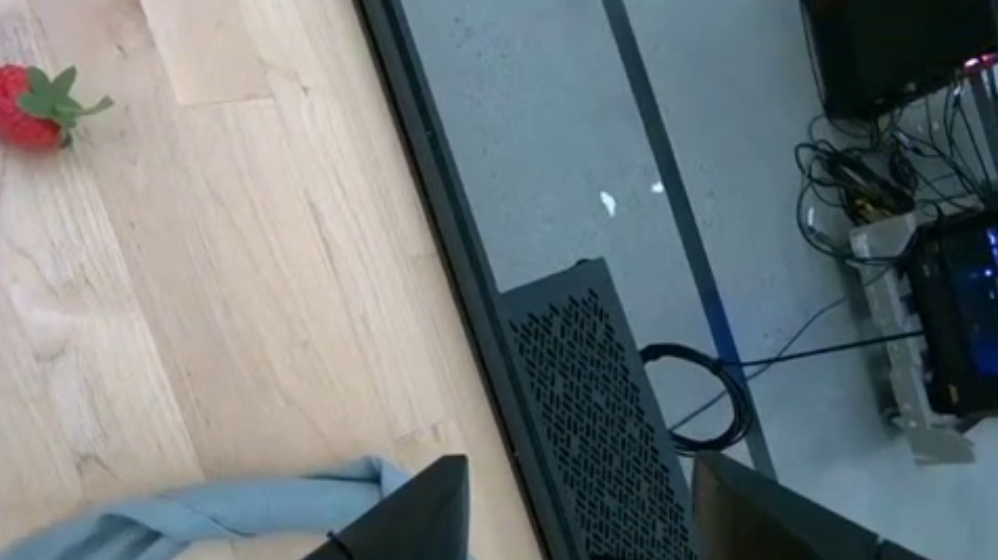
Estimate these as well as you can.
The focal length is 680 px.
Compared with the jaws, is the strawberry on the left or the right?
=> Left
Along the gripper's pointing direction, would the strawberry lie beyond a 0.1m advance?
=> Yes
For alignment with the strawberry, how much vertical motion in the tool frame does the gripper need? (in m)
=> Up: 0.058m
